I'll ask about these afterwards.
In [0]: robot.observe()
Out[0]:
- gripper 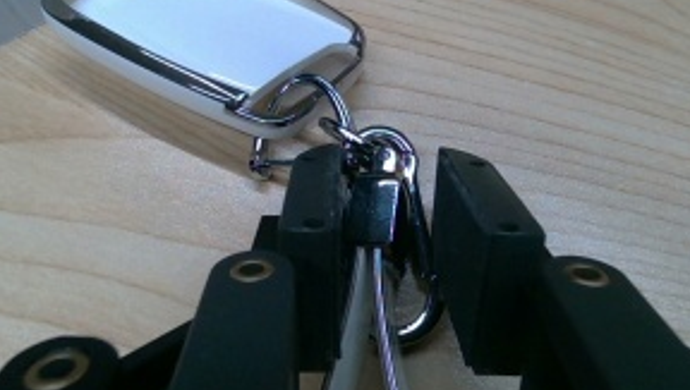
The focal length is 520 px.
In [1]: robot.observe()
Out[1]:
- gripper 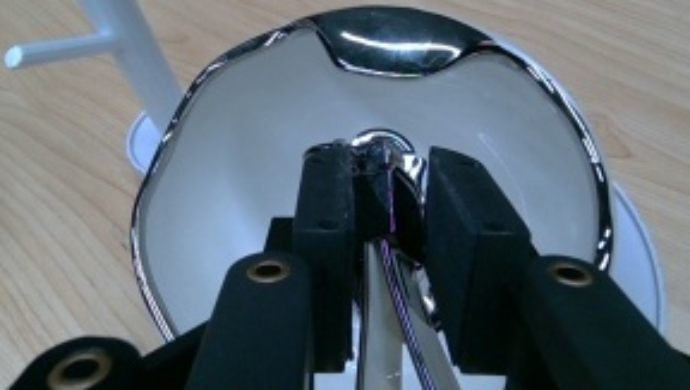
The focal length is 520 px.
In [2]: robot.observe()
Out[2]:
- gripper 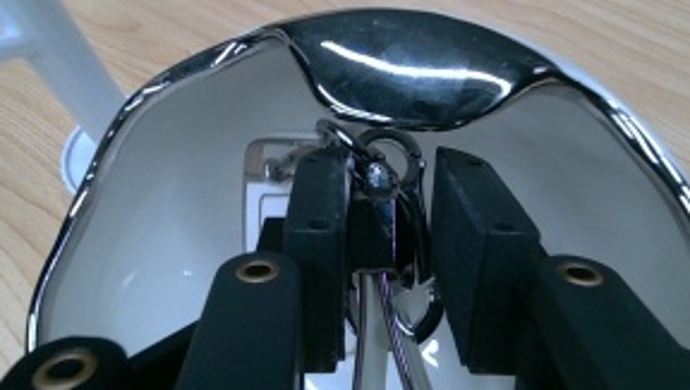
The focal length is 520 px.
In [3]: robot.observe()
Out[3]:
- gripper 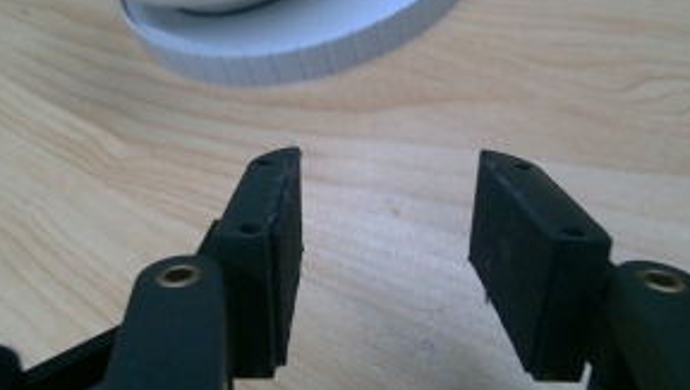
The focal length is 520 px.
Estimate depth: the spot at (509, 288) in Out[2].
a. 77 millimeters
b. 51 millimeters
a
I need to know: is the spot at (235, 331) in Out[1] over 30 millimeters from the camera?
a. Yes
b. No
a
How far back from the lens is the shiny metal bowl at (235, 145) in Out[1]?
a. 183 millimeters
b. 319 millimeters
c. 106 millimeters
a
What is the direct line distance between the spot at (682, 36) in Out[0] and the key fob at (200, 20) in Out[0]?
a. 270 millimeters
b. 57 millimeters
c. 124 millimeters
c
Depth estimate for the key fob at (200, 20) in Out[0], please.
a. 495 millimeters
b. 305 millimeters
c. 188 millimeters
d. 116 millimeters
d
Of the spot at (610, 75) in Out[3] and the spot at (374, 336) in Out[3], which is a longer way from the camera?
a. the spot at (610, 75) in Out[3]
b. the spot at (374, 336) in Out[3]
a
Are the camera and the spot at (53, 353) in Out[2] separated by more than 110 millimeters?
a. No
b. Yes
a
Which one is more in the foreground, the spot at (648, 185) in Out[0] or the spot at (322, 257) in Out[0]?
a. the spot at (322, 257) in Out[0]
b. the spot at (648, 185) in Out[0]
a
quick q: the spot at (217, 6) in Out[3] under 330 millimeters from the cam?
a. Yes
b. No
a
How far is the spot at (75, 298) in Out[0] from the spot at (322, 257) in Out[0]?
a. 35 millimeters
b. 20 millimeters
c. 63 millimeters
c
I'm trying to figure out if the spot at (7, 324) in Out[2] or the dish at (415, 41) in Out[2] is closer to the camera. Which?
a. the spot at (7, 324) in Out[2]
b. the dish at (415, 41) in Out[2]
b
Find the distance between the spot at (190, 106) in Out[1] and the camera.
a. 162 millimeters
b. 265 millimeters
a
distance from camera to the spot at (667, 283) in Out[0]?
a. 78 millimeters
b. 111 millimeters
b
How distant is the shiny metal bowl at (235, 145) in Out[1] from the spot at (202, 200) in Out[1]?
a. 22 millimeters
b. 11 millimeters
a
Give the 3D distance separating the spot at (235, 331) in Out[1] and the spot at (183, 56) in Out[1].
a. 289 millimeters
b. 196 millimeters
a
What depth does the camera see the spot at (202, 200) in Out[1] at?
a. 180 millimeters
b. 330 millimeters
a
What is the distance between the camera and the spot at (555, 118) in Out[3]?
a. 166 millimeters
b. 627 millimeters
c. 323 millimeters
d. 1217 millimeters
a
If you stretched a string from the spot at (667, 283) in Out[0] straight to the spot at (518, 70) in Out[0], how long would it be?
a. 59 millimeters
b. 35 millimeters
a
